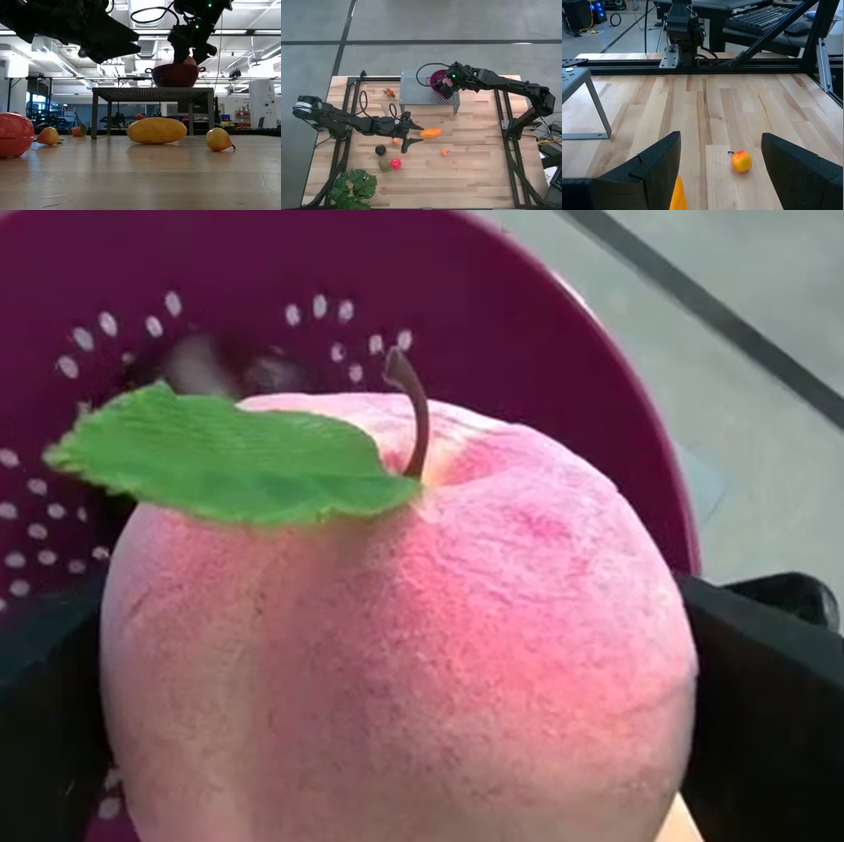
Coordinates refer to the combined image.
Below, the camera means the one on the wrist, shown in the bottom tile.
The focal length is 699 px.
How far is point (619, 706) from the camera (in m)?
0.072
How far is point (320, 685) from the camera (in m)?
0.074
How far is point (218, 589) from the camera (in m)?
0.077
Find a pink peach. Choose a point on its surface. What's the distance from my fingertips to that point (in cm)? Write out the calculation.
Where the fingertips would meet: at (395, 595), depth: about 10.9 cm
Pink peach: at (393, 653), depth: about 7.3 cm
Forward = object depth - fingertip depth = 7.3 - 10.9 = -3.6 cm
Right of the fingertips: about -0.4 cm
Down from the fingertips: about 0.0 cm
Straight-line distance = sqrt(forward^2 + right^2 + down^2) = sqrt((-3.6)^2 + (-0.4)^2 + 0.0^2) = 3.6 cm
